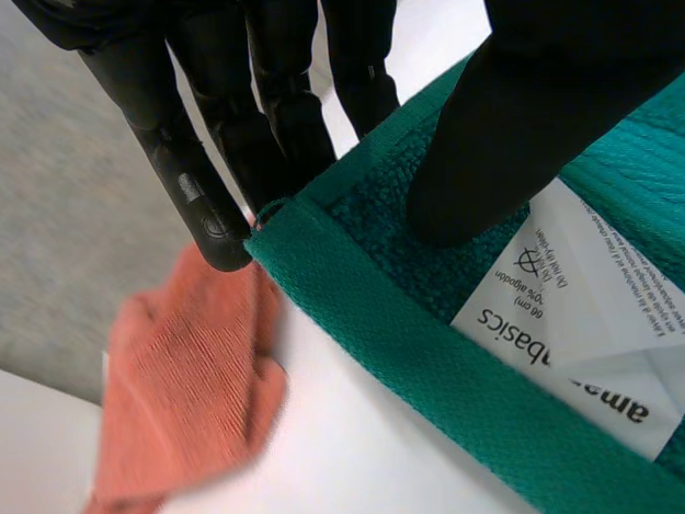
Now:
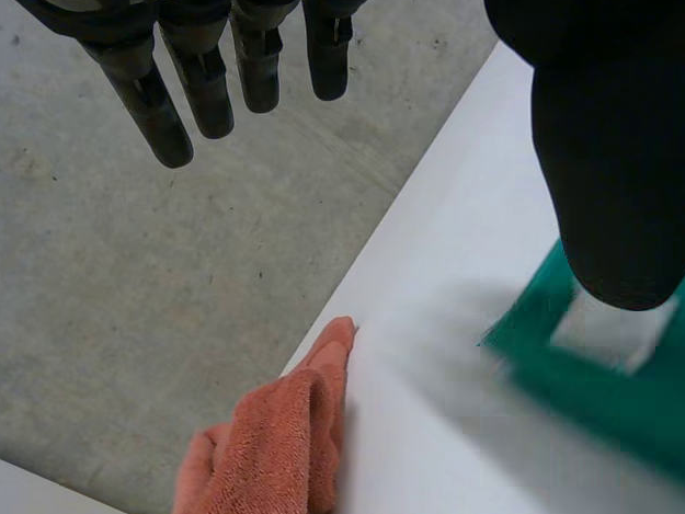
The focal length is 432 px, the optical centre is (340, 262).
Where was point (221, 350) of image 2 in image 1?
[145, 228]
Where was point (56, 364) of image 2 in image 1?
out of view
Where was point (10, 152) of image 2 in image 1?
out of view
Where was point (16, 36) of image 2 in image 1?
out of view
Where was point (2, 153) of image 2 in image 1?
out of view
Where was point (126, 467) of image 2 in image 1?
[43, 342]
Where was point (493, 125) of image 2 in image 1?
[436, 11]
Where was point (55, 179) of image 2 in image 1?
out of view
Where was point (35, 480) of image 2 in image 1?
out of view
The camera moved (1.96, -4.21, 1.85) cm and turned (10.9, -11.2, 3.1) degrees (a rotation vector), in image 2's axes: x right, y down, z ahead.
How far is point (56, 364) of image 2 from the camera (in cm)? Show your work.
Same point in image 1: out of view, so can't triangulate
Depth ≈ 53.5 cm
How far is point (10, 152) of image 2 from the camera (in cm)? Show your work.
Same point in image 1: out of view, so can't triangulate
Depth ≈ 50.4 cm
